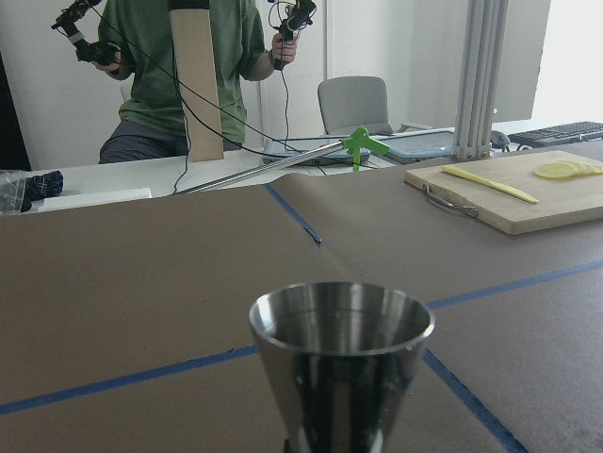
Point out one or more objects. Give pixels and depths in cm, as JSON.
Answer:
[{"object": "operator", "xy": [151, 71], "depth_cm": 144.5}, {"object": "jigger", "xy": [341, 357], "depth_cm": 15.5}]

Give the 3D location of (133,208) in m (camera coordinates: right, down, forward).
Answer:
(-0.241, -0.030, 0.627)

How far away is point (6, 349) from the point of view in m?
0.34

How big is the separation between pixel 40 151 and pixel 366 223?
7.232 feet

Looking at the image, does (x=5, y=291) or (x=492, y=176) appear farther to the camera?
(x=492, y=176)

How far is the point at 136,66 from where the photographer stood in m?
1.50

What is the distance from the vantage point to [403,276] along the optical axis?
1.410 ft

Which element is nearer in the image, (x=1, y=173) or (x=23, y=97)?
(x=1, y=173)

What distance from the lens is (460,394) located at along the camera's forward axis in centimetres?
28.8

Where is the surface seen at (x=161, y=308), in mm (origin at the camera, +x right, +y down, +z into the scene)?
(-125, 70, 390)

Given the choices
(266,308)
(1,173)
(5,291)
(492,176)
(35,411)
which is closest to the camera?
(266,308)

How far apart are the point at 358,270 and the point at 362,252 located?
4.2 cm

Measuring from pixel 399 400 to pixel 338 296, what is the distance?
0.06 m

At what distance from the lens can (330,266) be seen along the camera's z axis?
454 millimetres

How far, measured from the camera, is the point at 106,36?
1.52 metres

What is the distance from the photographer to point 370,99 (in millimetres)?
2306

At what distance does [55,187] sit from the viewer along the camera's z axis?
1.00 m

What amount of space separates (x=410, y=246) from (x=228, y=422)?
0.960 ft
